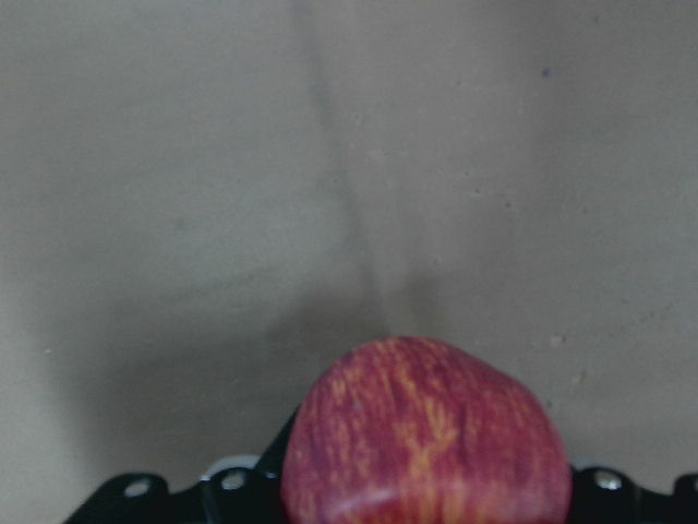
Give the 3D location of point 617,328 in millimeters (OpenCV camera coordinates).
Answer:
(81, 20, 158)

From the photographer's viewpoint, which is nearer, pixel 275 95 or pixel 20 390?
pixel 275 95

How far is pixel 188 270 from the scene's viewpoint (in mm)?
159

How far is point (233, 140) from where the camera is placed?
0.15m

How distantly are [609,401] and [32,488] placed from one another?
0.20 meters

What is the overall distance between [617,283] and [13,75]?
0.19 m

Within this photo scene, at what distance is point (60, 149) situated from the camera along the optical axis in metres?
0.15

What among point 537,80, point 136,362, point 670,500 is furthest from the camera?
point 136,362

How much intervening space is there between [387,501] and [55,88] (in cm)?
14.6

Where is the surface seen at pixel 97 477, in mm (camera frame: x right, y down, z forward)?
(-91, 75, 177)

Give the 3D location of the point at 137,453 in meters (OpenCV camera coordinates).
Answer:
(-0.076, 0.066, 0.175)

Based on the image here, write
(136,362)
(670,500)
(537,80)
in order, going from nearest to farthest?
1. (670,500)
2. (537,80)
3. (136,362)

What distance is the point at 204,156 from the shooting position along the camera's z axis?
152mm

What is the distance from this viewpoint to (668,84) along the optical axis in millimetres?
143

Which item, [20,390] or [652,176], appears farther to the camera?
[20,390]

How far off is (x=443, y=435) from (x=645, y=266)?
95 millimetres

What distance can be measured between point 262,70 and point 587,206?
103 mm

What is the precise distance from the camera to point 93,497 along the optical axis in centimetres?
10.3

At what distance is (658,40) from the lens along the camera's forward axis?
0.14 meters

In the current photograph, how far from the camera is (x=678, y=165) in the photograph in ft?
0.48

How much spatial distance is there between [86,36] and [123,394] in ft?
0.37

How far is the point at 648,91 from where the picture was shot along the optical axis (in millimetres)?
143
